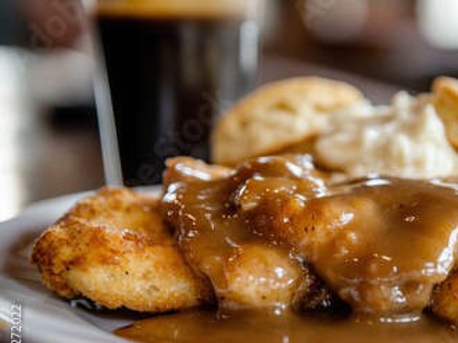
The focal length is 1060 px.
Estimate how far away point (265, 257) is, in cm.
25.9
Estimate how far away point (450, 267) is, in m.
0.260
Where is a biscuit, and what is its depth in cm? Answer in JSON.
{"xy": [278, 117], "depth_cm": 41.5}
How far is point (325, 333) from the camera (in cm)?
24.4
